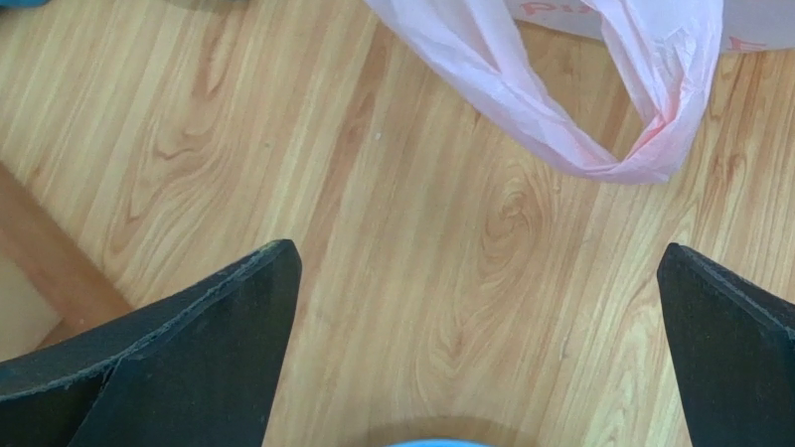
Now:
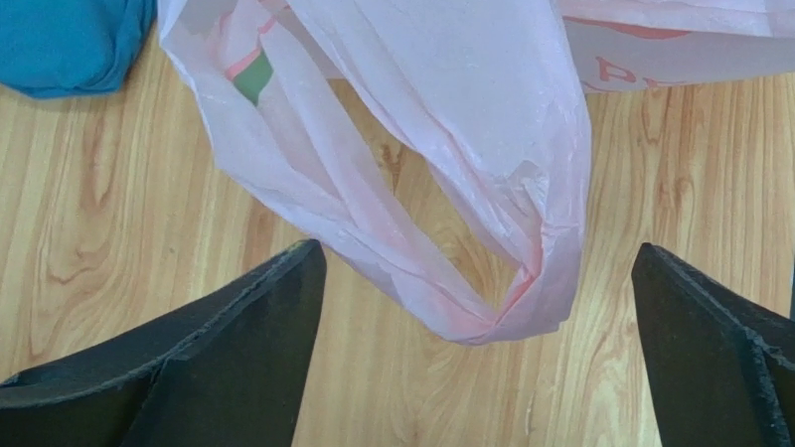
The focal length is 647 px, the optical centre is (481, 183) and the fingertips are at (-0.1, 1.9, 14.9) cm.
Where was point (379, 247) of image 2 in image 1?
[529, 99]
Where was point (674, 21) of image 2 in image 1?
out of view
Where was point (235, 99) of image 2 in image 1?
out of view
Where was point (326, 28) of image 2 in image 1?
out of view
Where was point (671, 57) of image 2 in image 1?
[763, 16]
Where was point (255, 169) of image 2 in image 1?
[426, 30]
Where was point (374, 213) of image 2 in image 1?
[523, 78]
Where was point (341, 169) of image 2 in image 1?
[498, 41]
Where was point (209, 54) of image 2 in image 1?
out of view
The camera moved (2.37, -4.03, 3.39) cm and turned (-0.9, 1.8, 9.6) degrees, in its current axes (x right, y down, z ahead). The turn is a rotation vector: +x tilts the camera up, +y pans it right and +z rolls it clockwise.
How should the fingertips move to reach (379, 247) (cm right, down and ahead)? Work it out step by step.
Match in image 1: (529, 99)
Lens distortion: small
Without the rotation = (529, 99) rotated by (0.9, -1.8, -9.6) degrees = (493, 84)
Shift in y = 84 − 247 = -163 px
Pixels from centre = 84 − 183 = -99 px
Depth = (focal length × move down − pixels from centre × move ahead) ÷ shift = (647 × (-4.03) − (-99) × 3.39) ÷ (-163) = (-2607.41 − (-335.61)) ÷ (-163) = -2271.8 ÷ (-163) = 13.9 cm
Right of the camera = (x − centre x) × depth ÷ focal length = (379 − 481) × 13.9 ÷ 647 = -2.2 cm
Down from the camera = (y − centre y) × depth ÷ focal length = (247 − 183) × 13.9 ÷ 647 = 1.4 cm
Offset = (right, down, depth) − fingertips = (-2.2, 1.4, 13.9) − (-0.1, 1.9, 14.9) = (-2.1, -0.5, -1.0) cm
Between the fingers? maybe
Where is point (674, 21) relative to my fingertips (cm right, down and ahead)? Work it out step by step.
Match in image 1: out of view, so can't triangulate
Estimated depth ≈ 15.7 cm
Right of the camera = (x − centre x) × depth ÷ focal length = (674 − 481) × 15.7 ÷ 647 = 4.7 cm
Down from the camera = (y − centre y) × depth ÷ focal length = (21 − 183) × 15.7 ÷ 647 = -3.9 cm
Offset = (right, down, depth) − fingertips = (4.7, -3.9, 15.7) − (-0.1, 1.9, 14.9) = (4.8, -5.8, 0.8) cm
Between the fingers? no
